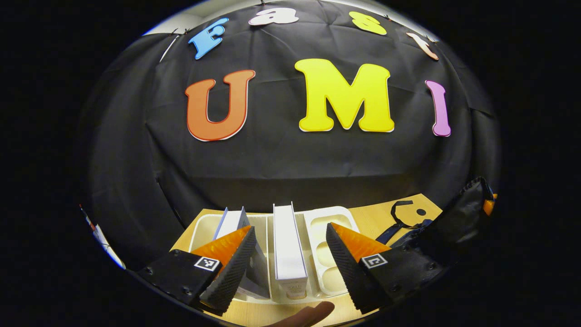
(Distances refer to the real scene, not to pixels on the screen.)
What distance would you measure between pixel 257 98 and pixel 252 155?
0.213 m

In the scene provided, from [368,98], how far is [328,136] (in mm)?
207

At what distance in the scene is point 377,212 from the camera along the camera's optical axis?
0.471m

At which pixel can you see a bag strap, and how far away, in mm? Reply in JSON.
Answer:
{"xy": [395, 213], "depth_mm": 432}

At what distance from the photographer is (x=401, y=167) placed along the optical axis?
1.455 feet

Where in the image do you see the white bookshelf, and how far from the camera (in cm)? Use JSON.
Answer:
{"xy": [339, 214], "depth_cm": 26.7}

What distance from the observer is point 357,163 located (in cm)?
44.6

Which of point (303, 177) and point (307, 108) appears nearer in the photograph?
point (307, 108)

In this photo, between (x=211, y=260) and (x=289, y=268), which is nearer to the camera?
(x=211, y=260)

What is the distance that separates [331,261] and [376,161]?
396 millimetres

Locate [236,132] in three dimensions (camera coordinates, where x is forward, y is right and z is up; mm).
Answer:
(437, -177, 123)

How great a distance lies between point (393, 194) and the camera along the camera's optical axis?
49.8 centimetres

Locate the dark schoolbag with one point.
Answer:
(458, 218)

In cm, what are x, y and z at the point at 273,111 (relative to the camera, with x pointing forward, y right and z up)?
(41.4, -5.4, 19.3)

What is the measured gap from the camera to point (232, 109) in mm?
414

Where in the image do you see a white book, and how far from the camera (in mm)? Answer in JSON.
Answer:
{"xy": [287, 247], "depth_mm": 139}

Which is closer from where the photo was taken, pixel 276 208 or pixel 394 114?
pixel 276 208

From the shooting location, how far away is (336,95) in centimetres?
38.1

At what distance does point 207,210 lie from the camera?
1.763 feet

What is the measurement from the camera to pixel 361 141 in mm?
423

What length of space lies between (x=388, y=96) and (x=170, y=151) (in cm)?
87.7
